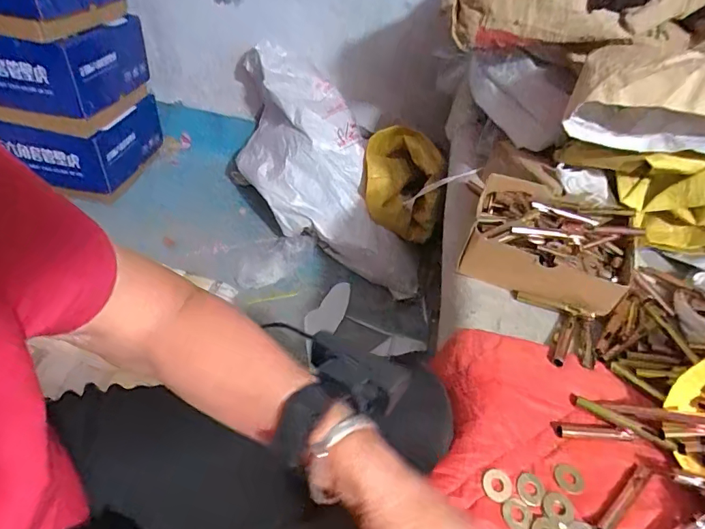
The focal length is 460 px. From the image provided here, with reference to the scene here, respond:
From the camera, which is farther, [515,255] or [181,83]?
[181,83]

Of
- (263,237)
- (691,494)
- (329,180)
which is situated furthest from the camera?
(263,237)

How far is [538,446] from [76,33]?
3.768 ft

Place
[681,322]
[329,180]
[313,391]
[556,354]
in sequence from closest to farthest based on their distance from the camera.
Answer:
[313,391], [556,354], [681,322], [329,180]

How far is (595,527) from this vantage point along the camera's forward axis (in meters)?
0.365

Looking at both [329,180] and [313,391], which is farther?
[329,180]

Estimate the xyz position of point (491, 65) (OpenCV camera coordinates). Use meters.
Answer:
(0.247, -0.354, 0.816)

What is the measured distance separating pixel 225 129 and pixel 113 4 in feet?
1.339

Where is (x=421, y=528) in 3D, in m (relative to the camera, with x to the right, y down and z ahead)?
(0.036, 0.136, 0.235)

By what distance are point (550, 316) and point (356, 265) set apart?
0.618 metres

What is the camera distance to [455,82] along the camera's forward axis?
43.27 inches

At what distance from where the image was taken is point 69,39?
0.958 metres

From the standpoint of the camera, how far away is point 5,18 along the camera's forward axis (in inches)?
34.70

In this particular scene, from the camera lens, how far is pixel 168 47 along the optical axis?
1.259 m

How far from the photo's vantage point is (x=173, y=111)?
4.559 feet

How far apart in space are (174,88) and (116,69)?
243 mm

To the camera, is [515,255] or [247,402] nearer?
[247,402]

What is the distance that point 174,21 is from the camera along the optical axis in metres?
1.196

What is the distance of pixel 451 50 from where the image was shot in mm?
971

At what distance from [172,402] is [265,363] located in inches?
7.35

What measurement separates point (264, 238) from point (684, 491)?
3.265 feet

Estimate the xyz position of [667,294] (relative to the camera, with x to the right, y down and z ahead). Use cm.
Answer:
(40.4, 3.9, 58.8)

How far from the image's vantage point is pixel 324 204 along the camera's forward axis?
107.9cm
